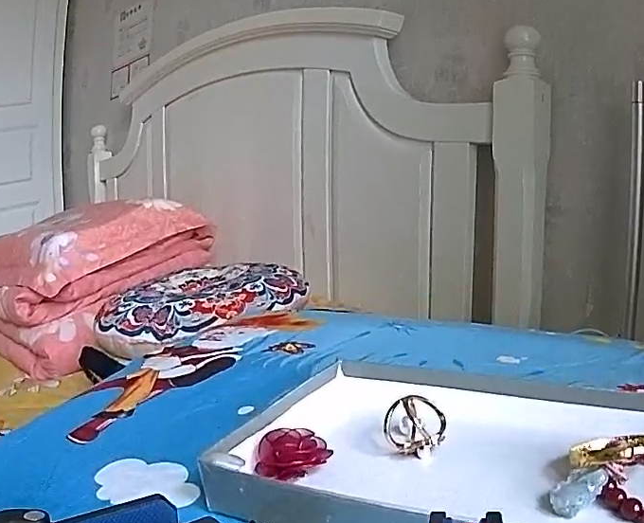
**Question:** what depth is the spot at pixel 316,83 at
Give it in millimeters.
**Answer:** 1181 mm.

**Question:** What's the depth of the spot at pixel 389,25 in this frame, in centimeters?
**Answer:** 104.8 cm.

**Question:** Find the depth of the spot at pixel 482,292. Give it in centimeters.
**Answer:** 98.8 cm.

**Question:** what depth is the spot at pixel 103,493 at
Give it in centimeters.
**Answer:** 33.6 cm.

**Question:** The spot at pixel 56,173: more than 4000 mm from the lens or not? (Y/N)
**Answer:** N.

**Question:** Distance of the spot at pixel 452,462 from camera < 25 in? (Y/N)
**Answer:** Y.

